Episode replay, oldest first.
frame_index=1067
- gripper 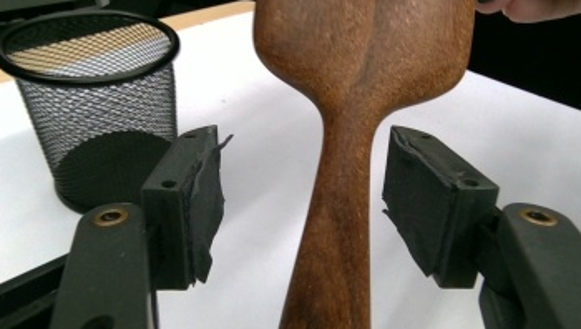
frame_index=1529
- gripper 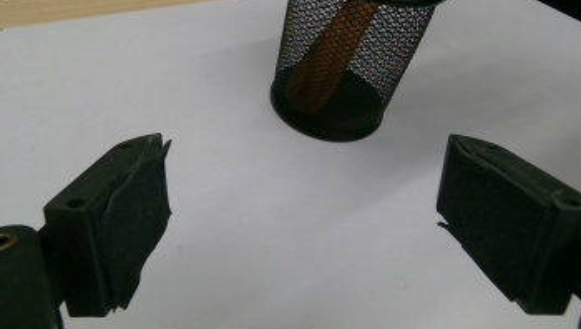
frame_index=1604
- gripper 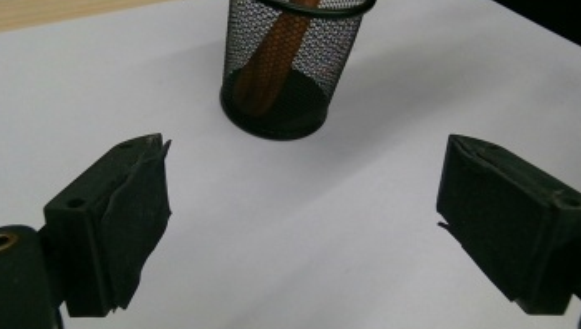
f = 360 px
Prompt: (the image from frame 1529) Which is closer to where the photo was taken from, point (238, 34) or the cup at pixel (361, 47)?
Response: the cup at pixel (361, 47)

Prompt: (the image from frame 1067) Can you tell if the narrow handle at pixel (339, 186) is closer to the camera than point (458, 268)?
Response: no

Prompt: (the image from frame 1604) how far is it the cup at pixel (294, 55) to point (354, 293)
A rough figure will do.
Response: 13 cm

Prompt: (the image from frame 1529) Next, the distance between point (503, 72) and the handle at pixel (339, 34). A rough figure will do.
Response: 23 cm

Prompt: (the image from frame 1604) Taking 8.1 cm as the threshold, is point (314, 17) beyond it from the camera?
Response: yes

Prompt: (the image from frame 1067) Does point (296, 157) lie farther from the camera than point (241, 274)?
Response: yes

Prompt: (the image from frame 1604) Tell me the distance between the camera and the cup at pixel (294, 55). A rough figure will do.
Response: 20 cm

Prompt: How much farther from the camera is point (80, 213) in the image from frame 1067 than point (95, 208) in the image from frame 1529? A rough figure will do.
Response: 16 cm

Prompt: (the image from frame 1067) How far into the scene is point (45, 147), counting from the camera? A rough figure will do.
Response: 19 cm

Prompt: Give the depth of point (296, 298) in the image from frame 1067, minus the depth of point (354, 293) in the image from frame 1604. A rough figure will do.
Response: -8 cm

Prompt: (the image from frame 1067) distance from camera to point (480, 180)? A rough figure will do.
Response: 8 cm

